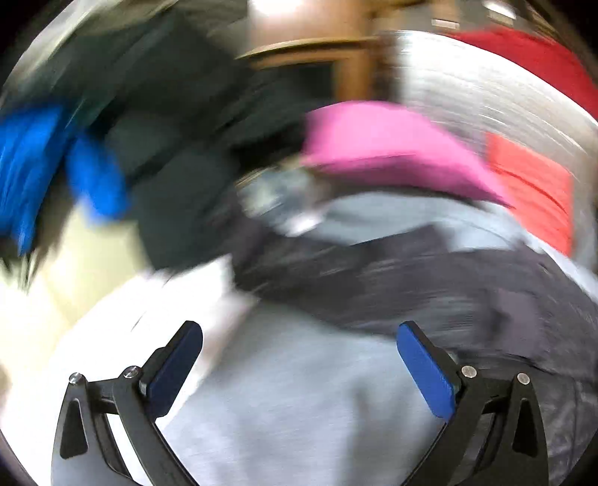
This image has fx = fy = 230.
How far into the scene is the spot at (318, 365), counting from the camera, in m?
0.18 metres
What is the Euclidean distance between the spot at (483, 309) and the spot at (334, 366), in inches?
8 inches
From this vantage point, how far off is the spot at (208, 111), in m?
0.25 metres
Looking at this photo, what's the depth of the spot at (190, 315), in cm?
23 centimetres
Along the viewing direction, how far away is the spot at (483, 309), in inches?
8 inches
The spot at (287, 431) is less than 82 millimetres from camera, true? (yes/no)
no
